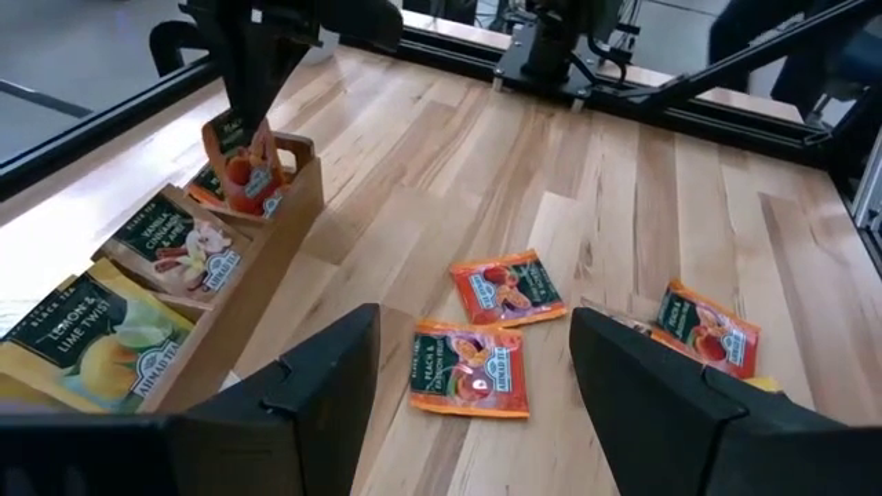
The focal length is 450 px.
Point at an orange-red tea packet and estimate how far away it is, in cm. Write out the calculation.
Position in the image: (466, 365)
Opposite edges: (413, 365), (524, 374)
Size in pixels = sqrt((524 - 413)^2 + (374 - 365)^2) = 111 px
Real size ≈ 7.3 cm
Depth = focal length * real size / size in pixels = 450 * 7.3 / 111 = 29.6 cm
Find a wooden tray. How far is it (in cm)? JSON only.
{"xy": [225, 317], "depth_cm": 25.9}
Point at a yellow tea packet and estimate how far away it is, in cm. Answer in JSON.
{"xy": [90, 349], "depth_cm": 21.6}
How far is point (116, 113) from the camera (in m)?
0.429
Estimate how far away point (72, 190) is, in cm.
37.3
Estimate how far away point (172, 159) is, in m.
0.416
